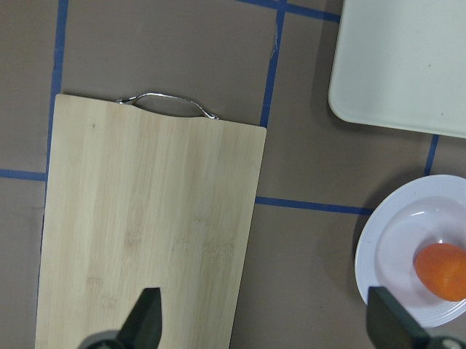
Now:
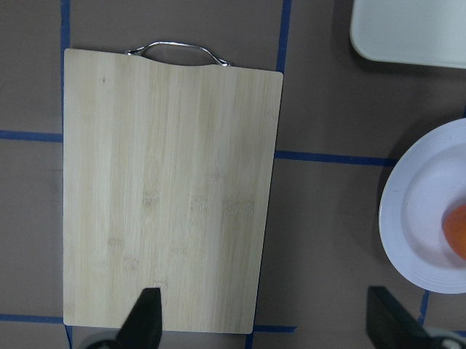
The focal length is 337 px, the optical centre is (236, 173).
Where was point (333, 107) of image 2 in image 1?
[311, 160]
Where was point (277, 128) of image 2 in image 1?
[258, 176]
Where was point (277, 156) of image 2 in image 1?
[256, 202]
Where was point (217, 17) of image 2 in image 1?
[207, 71]
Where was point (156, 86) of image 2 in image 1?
[145, 133]
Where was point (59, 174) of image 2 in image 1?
[41, 213]
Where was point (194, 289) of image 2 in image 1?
[170, 327]
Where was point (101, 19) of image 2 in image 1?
[94, 65]
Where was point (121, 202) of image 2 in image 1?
[104, 243]
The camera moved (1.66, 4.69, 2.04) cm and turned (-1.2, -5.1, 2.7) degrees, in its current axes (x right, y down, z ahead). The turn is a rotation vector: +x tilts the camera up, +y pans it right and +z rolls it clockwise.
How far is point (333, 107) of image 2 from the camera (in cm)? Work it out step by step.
Match in image 1: (311, 160)
Lens distortion: small
Corrected for the turn = (311, 160) rotated by (1.2, 5.1, -2.7) degrees = (342, 148)
Parallax in y = 148 - 107 = 41 px
Pixels from centre = 148 - 173 = -25 px
Depth = (focal length × move down - pixels from centre × move ahead) / parallax = (337 × 4.69 - (-25) × 2.04) / 41 = (1580.53 - (-51)) / 41 = 1631.53 / 41 = 39.8 cm
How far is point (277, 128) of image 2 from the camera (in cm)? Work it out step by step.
Match in image 1: (258, 176)
Lens distortion: small
Corrected for the turn = (258, 176) rotated by (1.2, 5.1, -2.7) degrees = (288, 167)
Parallax in y = 167 - 128 = 39 px
Pixels from centre = 167 - 173 = -6 px
Depth = (focal length × move down - pixels from centre × move ahead) / parallax = (337 × 4.69 - (-6) × 2.04) / 39 = (1580.53 - (-12.24)) / 39 = 1592.77 / 39 = 40.8 cm
